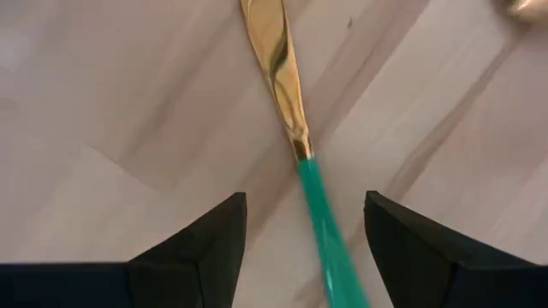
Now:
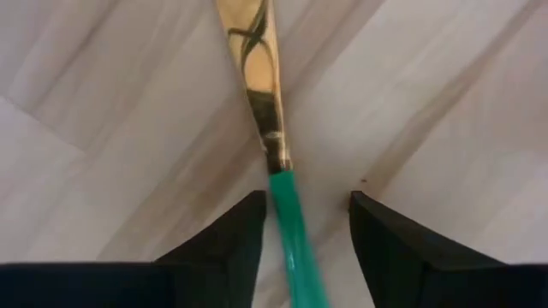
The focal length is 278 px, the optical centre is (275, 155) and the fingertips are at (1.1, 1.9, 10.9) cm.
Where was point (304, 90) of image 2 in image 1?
[326, 134]
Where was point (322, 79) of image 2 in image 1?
[339, 126]
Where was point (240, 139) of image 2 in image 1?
[282, 167]
